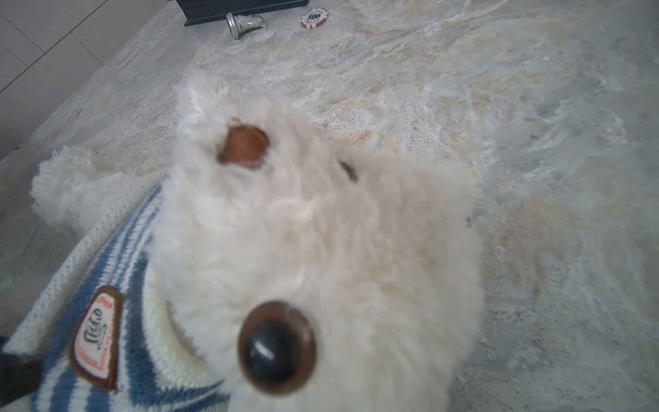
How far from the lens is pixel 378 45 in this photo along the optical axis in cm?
27.6

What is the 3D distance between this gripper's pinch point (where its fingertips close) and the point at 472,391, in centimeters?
10.6

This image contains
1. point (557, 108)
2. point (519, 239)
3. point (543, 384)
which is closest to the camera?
point (543, 384)

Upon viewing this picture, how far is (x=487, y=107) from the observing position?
205 mm

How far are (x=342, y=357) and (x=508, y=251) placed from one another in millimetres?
157

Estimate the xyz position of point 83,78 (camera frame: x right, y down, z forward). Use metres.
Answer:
(-0.490, -0.284, 0.485)

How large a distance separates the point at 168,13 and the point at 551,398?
2.443 ft

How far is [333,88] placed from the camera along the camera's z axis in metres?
0.264

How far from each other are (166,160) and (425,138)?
29.6 centimetres

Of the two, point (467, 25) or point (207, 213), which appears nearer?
point (207, 213)

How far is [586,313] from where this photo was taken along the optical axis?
5.29 inches

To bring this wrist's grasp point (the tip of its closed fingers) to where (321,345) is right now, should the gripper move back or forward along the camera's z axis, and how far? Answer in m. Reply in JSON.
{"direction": "back", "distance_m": 0.034}

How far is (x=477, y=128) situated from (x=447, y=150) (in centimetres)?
3.2

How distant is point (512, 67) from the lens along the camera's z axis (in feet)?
0.710

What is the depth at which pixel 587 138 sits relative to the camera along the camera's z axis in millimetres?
174

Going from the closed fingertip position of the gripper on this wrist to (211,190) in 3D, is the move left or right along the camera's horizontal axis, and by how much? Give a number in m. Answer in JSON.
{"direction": "left", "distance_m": 0.029}

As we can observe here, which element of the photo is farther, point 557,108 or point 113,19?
point 113,19

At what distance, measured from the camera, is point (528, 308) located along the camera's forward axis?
0.142 metres

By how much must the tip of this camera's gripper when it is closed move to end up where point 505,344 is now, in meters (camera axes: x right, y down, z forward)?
(0.113, 0.018, 0.043)

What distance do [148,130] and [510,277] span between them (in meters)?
0.430

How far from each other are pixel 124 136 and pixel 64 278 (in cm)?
29.8

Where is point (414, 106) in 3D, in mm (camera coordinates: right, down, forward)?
(95, -106, 226)

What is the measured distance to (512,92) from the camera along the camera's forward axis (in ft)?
0.674

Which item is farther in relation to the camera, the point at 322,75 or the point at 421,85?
the point at 322,75

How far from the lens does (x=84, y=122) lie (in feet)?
1.239

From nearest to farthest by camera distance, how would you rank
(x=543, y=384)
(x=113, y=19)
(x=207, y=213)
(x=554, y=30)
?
(x=207, y=213) → (x=543, y=384) → (x=554, y=30) → (x=113, y=19)

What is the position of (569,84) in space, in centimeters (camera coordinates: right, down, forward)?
(21.2, -10.9, 19.5)
